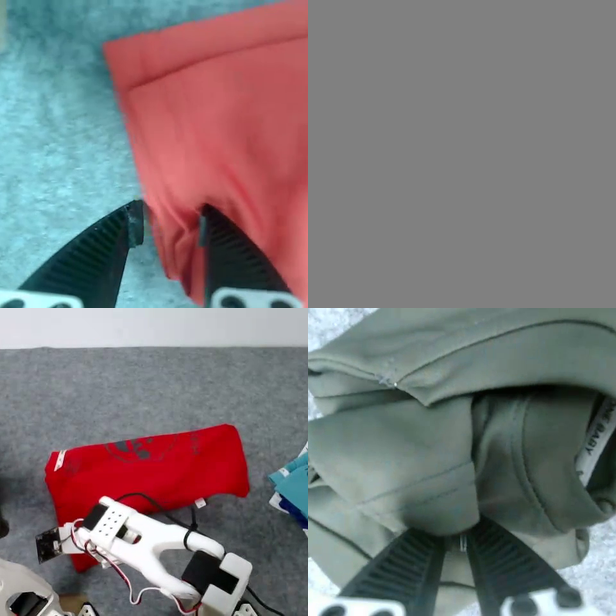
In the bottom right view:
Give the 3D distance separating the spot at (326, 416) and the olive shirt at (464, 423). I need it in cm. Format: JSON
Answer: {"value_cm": 6.2}
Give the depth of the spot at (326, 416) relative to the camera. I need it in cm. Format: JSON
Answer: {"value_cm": 13.3}
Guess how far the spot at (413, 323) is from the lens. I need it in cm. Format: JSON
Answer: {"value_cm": 10.7}
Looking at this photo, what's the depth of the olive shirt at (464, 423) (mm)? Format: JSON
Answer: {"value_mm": 124}
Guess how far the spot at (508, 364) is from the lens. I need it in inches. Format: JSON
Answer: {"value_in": 3.8}
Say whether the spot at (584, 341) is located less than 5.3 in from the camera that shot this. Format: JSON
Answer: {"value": true}
